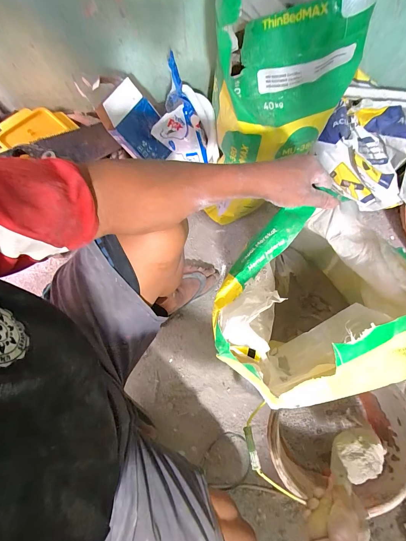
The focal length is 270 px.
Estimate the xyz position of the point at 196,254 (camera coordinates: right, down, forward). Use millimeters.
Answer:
(-15, -46, 846)

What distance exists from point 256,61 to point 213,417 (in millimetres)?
788

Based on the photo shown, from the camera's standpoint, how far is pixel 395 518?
1.904 feet

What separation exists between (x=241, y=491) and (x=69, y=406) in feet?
1.933

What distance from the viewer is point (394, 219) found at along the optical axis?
79.2 centimetres

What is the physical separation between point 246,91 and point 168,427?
31.17 inches

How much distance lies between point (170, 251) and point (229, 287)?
4.09 inches

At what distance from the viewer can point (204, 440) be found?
0.681m

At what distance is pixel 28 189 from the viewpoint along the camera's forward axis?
0.857 ft

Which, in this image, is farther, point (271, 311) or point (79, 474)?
point (271, 311)

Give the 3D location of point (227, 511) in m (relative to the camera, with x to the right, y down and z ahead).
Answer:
(0.048, 0.459, 0.486)

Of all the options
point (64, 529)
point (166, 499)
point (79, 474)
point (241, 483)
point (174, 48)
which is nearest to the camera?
point (64, 529)

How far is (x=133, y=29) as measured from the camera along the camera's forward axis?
25.88 inches

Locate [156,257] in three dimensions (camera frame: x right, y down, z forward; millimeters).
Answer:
(-64, -17, 404)

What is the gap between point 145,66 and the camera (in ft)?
2.434

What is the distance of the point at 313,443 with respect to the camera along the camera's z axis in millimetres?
596

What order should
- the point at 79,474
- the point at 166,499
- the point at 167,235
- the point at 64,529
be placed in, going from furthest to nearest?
the point at 166,499 > the point at 167,235 > the point at 79,474 > the point at 64,529

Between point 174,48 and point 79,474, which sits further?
point 174,48

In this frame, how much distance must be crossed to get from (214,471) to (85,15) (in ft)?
3.587

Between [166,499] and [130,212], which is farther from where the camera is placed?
[166,499]

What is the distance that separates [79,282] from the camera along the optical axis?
41.9 centimetres

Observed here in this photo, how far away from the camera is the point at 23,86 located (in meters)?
0.797

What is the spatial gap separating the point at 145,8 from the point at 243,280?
2.082 feet
